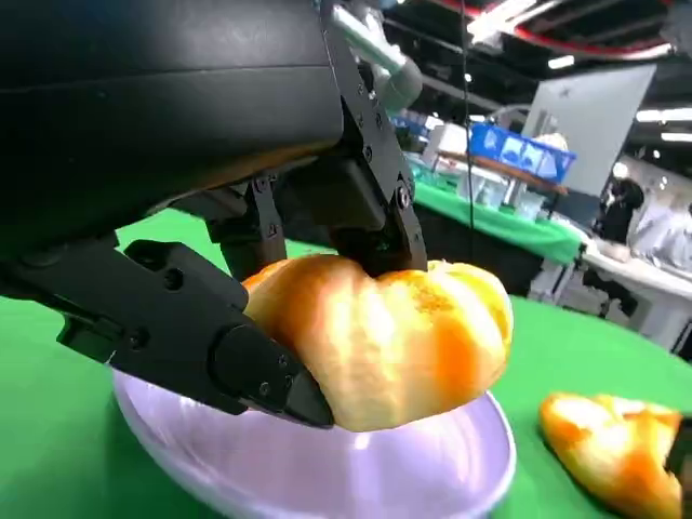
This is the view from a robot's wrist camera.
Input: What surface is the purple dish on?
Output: It is on a green tabletop.
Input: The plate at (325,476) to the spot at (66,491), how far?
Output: About 9.0 centimeters
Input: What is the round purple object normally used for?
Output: It is normally used for holding or serving food.
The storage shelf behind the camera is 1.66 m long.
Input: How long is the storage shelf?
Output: The storage shelf is 1.66 m long.
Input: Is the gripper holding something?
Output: Yes, it is.
